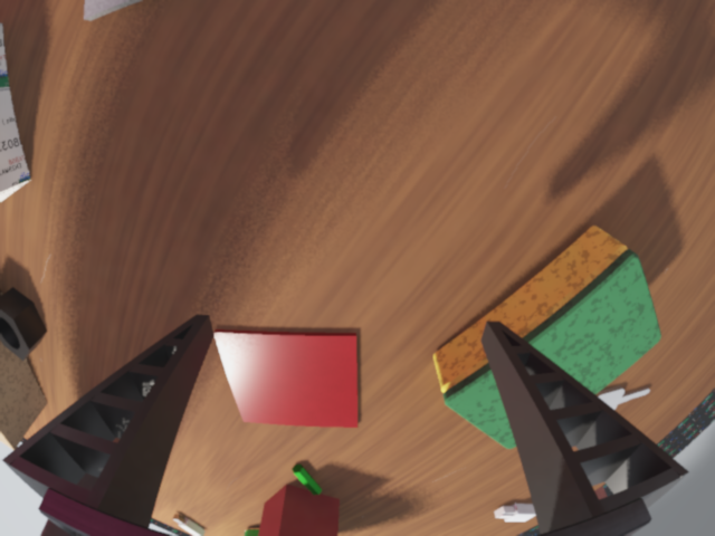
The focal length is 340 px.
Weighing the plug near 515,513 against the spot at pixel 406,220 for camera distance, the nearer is the spot at pixel 406,220.
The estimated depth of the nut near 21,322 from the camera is 13.2 cm.
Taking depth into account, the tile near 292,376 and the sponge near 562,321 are 11.9 cm apart.
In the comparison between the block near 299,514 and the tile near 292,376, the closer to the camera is the tile.
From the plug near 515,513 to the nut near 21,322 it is 40.2 cm.
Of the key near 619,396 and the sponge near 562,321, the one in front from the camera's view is the sponge.
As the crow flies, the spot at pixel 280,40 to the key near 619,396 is 26.6 cm.
